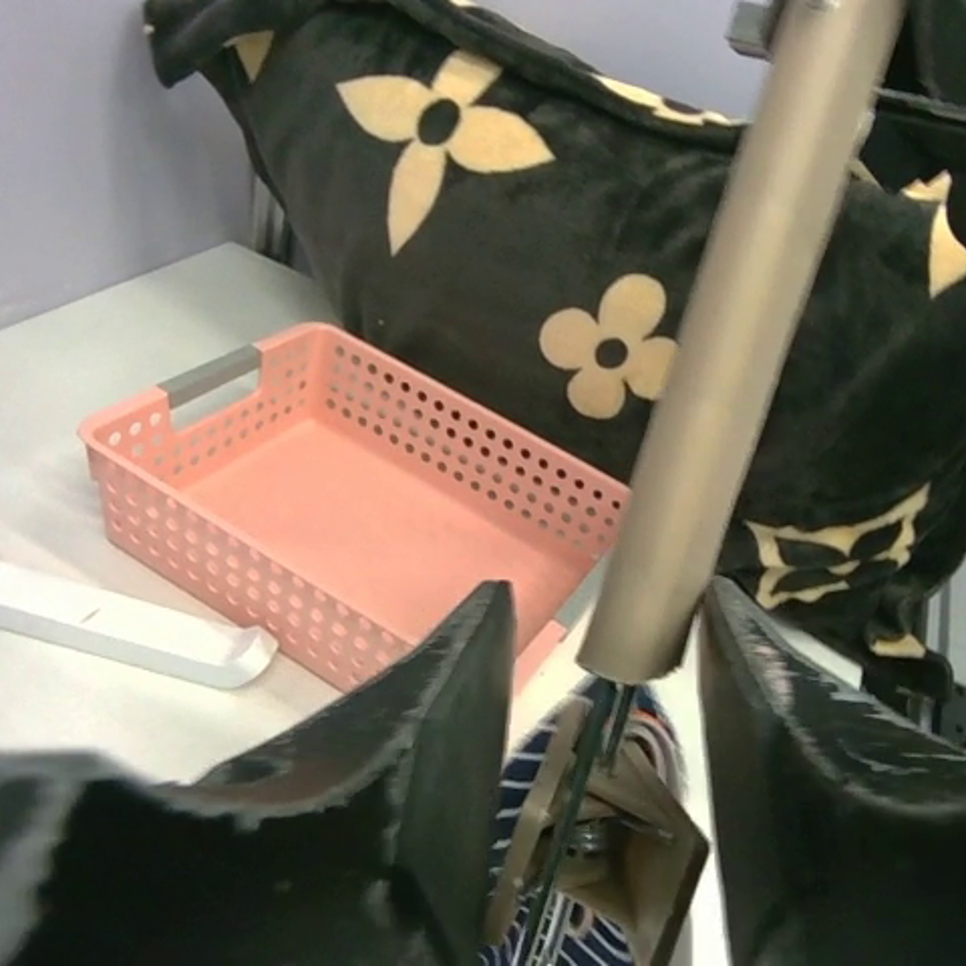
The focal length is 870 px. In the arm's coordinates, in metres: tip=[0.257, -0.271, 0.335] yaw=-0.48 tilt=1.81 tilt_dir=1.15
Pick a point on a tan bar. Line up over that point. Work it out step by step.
Tan bar: at (836, 39)
Spot straight below the gripper: (604, 594)
Offset right in the image ≈ 0.015 m
Offset up in the image ≈ 0.035 m
Image right, in the arm's axes = (cos(yaw), sin(yaw)) = (cos(-0.48), sin(-0.48)) = (0.887, -0.462)
Image up, in the arm's axes = (-sin(yaw), cos(yaw)) = (0.462, 0.887)
Move = offset right * image right + offset up * image up = 0.015 * (0.887, -0.462) + 0.035 * (0.462, 0.887) = (0.029, 0.024) m
Target = tip + move = (0.257, -0.271) + (0.029, 0.024) = (0.286, -0.247) m
Length of the move = sqrt(0.029^2 + 0.024^2) = 0.038 m
Lined up before the move (within 0.02 m)? 0.038 >= 0.02, so no
